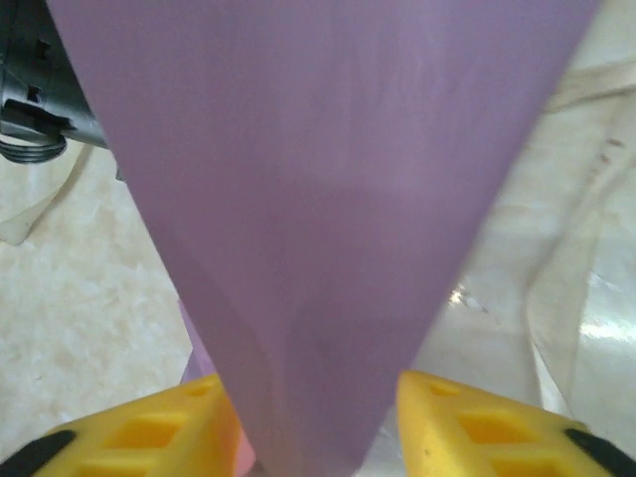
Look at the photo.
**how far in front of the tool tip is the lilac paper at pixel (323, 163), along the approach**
roughly 15cm

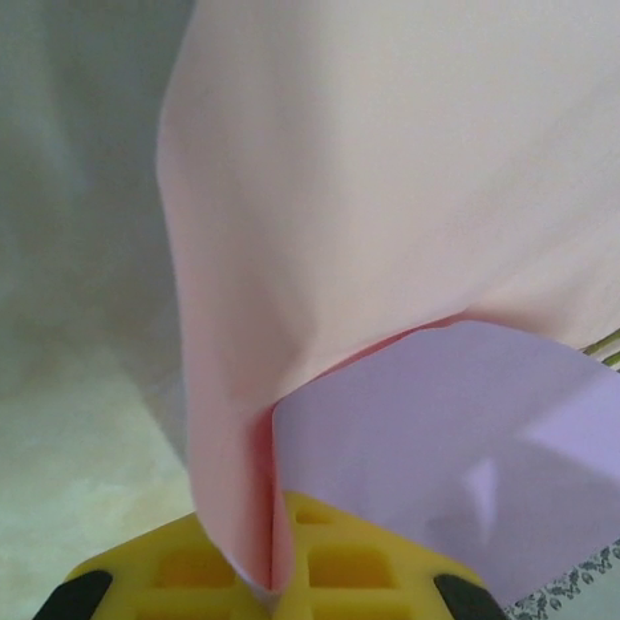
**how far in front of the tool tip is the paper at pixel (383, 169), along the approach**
roughly 3cm

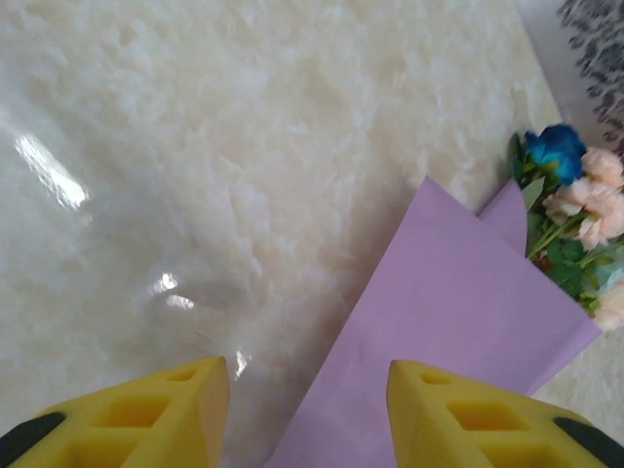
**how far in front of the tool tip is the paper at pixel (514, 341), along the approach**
roughly 22cm

